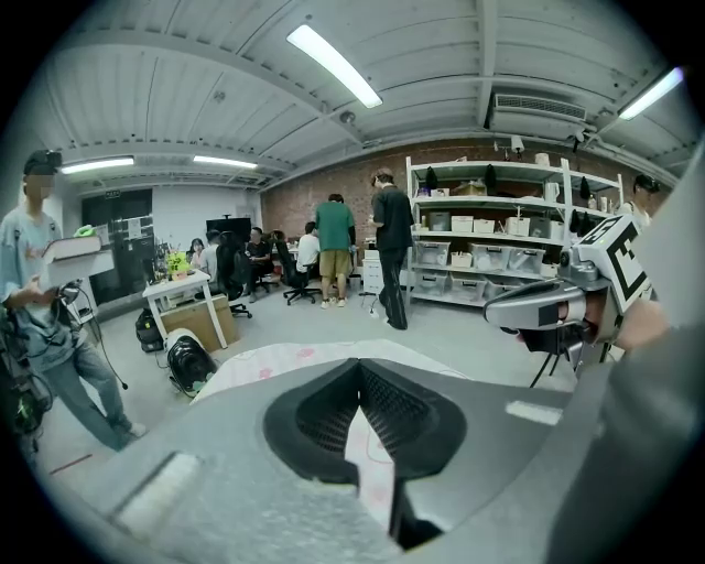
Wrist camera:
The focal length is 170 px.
**Can you tell how far the point at <400, 351> is from the camera? Answer in metres.**
Around 0.39 meters

**closest to cam between the point at <362, 152> and the point at <345, 331>?**
The point at <345, 331>

**How far away does the point at <434, 293> sit from the point where this was shot? Answer in metres.**
Around 2.10 meters

**how far away is the point at <418, 311> from the camera in this shot
Answer in metres.**
Around 2.04 meters

**What is the direct line distance between the point at <237, 294> and the point at <418, 311>? Answer in metres.**
Around 2.29 meters

